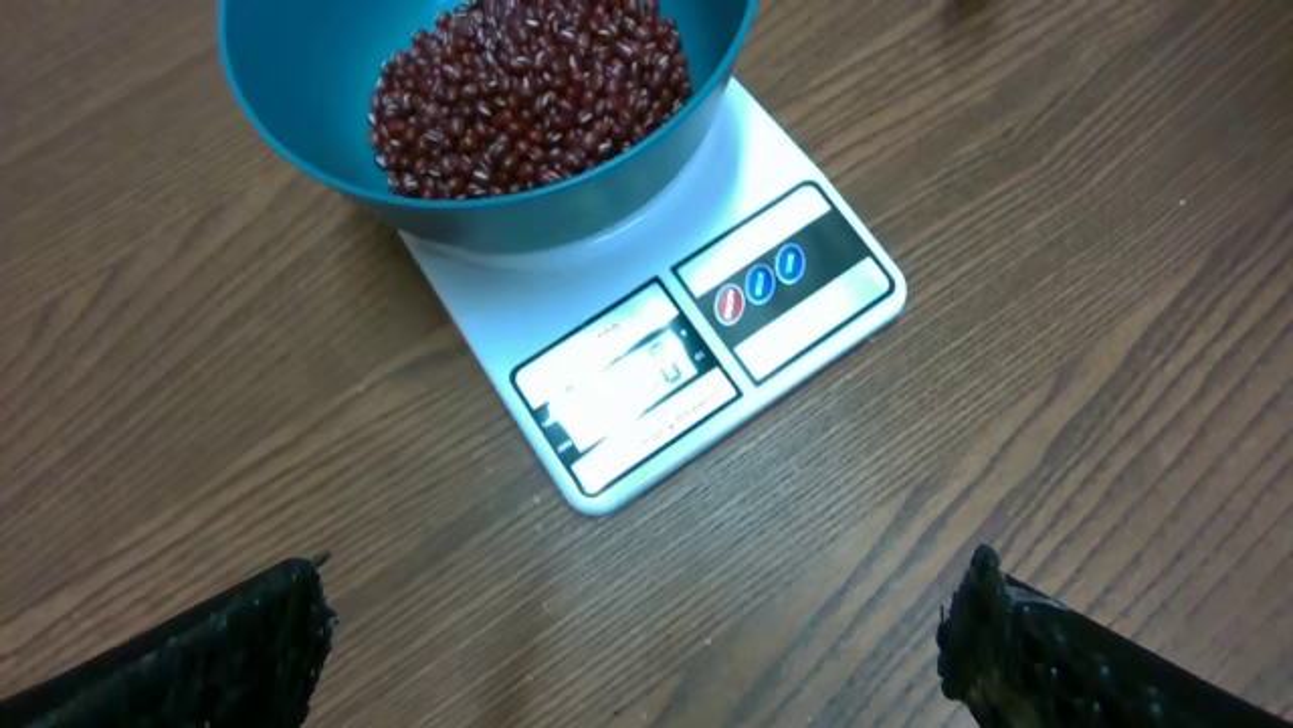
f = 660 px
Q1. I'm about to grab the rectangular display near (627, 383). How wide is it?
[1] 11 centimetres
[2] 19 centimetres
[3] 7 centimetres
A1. [3]

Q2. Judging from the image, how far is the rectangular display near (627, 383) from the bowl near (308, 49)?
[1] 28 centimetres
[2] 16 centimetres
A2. [2]

